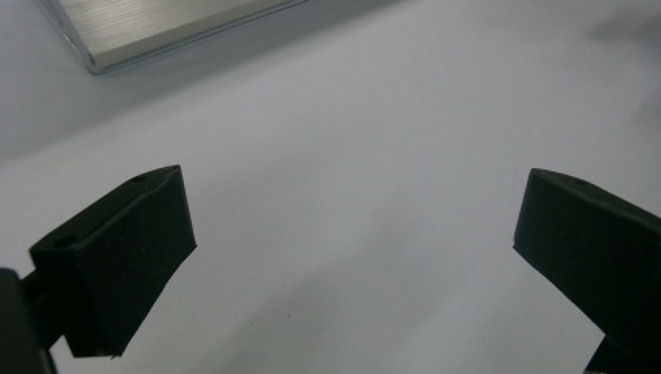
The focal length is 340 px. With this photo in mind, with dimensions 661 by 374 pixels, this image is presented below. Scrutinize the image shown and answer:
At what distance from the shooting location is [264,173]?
18.2cm

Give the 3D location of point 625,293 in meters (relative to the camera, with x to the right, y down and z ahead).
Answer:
(0.049, 0.018, 0.055)

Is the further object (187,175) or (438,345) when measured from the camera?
(187,175)

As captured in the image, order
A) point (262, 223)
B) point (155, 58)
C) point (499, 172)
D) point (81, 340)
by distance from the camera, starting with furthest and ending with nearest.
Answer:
point (155, 58), point (499, 172), point (262, 223), point (81, 340)

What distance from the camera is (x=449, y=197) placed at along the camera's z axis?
18.2 cm

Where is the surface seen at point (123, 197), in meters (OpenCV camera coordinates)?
(-0.044, 0.002, 0.072)

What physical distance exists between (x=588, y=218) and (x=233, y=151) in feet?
0.544

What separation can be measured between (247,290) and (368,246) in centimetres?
5.9

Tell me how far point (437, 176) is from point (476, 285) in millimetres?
62

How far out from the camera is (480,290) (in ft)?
0.502

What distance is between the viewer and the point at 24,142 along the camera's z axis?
18.3cm

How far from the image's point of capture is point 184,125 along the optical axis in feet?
0.652

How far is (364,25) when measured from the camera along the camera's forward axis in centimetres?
27.7

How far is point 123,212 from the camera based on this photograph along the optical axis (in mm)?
67

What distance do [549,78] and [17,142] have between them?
0.347m

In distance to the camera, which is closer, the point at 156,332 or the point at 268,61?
the point at 156,332

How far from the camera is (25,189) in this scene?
0.166 m

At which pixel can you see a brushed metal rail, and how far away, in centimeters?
(156,24), 23.2 centimeters
